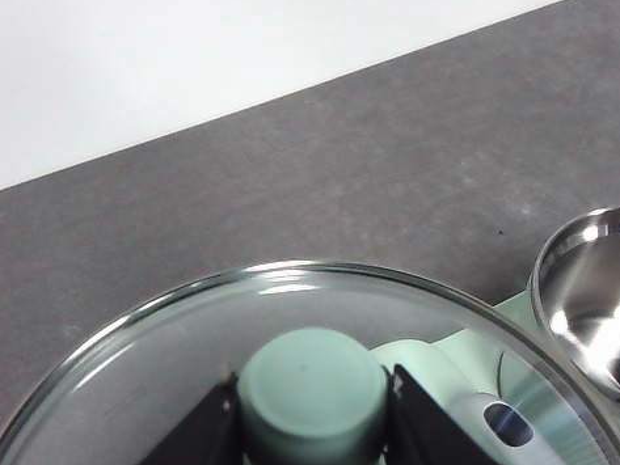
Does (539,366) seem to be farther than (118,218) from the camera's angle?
No

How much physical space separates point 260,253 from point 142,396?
36.3 centimetres

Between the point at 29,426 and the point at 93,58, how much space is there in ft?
1.538

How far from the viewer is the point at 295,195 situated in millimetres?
573

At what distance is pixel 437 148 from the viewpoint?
61.4 centimetres

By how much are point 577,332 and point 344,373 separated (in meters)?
0.301

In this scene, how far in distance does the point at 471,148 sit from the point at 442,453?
56.1cm

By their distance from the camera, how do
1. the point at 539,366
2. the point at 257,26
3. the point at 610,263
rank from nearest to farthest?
the point at 539,366, the point at 610,263, the point at 257,26

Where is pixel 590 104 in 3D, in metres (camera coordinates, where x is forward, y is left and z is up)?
(0.659, -0.308, 0.141)

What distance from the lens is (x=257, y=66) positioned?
64.4 cm

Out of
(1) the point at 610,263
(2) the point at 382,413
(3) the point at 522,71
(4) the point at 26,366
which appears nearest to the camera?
(2) the point at 382,413

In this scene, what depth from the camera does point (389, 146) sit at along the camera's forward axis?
619 millimetres

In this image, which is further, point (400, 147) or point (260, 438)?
point (400, 147)

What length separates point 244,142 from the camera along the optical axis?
631mm

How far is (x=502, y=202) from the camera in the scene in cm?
56.0

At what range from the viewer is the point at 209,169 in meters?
0.601

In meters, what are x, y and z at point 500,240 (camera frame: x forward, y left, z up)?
(0.528, -0.169, -0.007)

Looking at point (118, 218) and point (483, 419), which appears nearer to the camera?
point (483, 419)

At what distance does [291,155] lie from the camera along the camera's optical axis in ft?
2.018

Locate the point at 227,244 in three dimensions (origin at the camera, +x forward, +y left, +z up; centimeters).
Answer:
(53.2, 7.4, -1.1)

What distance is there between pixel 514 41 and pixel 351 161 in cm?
30.6

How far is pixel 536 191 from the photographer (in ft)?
1.866

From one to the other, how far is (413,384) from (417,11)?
672mm
